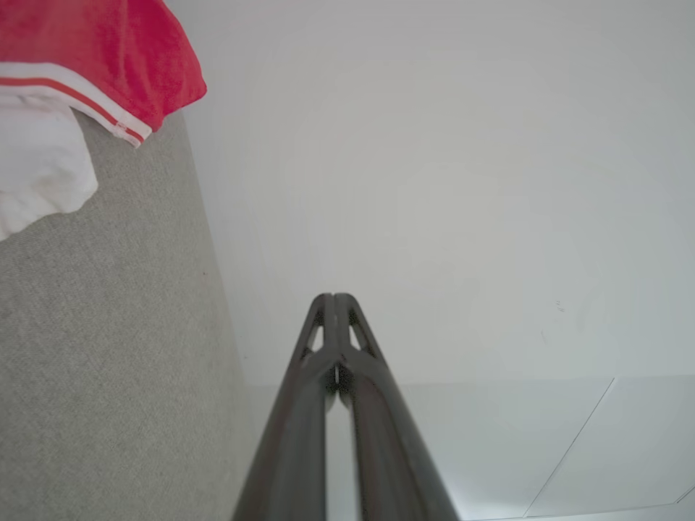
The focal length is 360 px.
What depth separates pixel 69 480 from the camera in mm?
184

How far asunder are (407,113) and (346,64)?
10.4cm

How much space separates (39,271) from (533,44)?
0.538 meters

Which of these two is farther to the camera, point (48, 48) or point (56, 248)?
point (56, 248)

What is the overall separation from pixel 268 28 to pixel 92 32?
1.107 ft

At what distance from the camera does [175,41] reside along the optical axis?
0.665 ft

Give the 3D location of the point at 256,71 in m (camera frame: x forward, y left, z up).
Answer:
(0.455, 0.119, 0.247)

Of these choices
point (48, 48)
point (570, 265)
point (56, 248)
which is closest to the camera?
point (48, 48)

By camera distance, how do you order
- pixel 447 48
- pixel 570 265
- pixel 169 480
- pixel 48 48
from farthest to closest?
1. pixel 570 265
2. pixel 447 48
3. pixel 169 480
4. pixel 48 48

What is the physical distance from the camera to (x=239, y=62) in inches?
17.64

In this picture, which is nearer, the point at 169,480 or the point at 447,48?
the point at 169,480

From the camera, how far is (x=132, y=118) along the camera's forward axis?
20.0cm

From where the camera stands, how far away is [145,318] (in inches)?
10.06

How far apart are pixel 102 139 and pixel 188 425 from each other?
0.254m

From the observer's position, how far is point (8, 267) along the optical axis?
0.492 ft

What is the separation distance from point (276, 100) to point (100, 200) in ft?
1.078

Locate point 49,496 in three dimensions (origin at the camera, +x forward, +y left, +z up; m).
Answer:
(0.171, 0.150, -0.120)

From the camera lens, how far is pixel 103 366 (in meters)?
0.210

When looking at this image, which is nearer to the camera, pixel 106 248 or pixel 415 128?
pixel 106 248

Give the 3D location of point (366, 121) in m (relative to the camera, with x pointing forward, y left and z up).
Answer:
(0.495, -0.026, 0.193)

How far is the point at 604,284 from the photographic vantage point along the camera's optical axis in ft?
1.996

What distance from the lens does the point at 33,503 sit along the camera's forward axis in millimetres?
162

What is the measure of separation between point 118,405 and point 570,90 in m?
0.582
